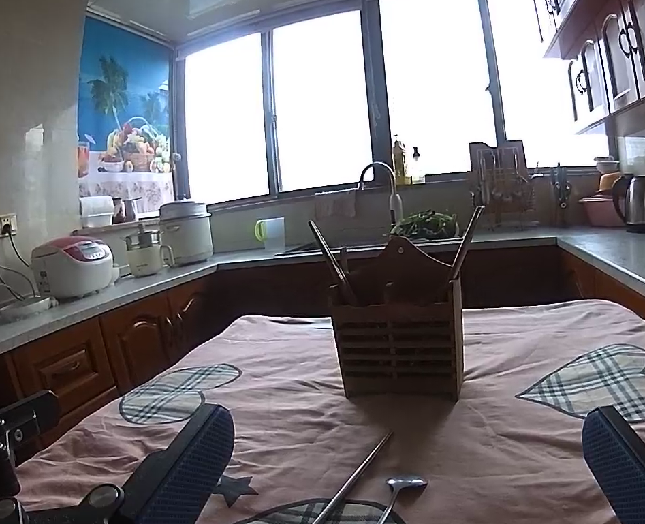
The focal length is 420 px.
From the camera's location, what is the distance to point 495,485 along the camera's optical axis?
0.898 feet

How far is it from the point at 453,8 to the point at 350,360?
232.3cm

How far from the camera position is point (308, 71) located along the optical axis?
7.760ft

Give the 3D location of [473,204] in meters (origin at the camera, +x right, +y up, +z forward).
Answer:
(0.729, 0.290, 1.942)

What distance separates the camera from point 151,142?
7.893ft

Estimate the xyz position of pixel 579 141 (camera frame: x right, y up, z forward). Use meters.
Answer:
(1.347, 0.681, 1.888)

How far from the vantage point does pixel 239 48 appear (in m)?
2.478

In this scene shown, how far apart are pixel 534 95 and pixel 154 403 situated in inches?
89.59

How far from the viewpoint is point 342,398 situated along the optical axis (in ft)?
1.610

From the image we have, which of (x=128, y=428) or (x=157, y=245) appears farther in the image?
(x=157, y=245)

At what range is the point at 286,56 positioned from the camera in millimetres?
2398

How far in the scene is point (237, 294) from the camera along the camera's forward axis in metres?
1.816

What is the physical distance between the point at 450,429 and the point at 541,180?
1.668 meters

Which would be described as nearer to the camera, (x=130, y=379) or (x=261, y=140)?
(x=130, y=379)

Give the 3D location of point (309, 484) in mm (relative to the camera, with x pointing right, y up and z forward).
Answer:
(-18, -189, 325)

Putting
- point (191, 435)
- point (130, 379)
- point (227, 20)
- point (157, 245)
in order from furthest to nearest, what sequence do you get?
point (227, 20) → point (157, 245) → point (130, 379) → point (191, 435)

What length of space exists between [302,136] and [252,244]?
69.5 centimetres

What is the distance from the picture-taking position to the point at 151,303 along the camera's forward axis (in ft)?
4.704

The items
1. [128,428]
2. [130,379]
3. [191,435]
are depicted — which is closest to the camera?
[191,435]

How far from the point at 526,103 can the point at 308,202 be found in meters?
1.308

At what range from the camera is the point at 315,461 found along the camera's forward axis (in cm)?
35.9

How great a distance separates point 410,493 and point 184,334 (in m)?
1.443
